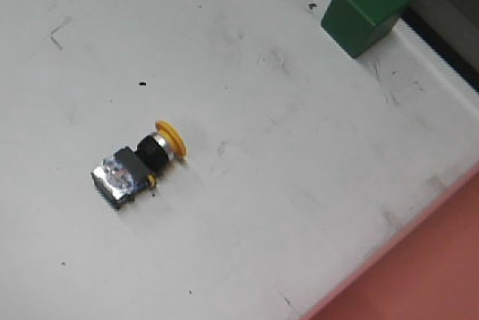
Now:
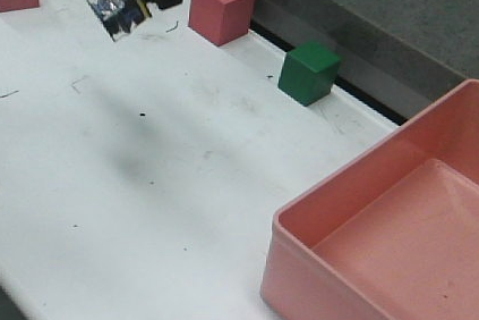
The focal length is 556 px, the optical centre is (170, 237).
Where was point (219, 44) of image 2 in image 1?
out of view
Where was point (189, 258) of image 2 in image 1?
[194, 304]
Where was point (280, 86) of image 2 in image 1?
[324, 25]
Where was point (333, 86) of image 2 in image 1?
[395, 22]
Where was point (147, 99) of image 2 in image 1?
[149, 55]
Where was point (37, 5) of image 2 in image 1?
out of view
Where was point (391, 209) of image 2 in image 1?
[440, 229]
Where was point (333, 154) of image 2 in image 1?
[380, 141]
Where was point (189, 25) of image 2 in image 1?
out of view
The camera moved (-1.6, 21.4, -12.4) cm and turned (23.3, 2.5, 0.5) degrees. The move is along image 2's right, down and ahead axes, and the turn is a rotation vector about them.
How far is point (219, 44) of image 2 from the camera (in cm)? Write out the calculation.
In image 1: out of view, so can't triangulate
Estimated depth ≈ 73.9 cm
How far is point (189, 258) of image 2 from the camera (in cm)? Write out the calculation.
In image 1: (194, 304)
Lens distortion: small
With the camera's turn undone = (194, 304) rotated by (-23.3, -2.5, -0.5) degrees = (173, 560)
Parallax in y = 560 − 258 = 302 px
Pixels from centre = 560 − 237 = 323 px
Depth = (focal length × move down − pixels from centre × move ahead) / parallax = (556 × 21.4 − 323 × (-12.4)) / 302 = (11898.4 − (-4005.2)) / 302 = 15903.6 / 302 = 52.7 cm
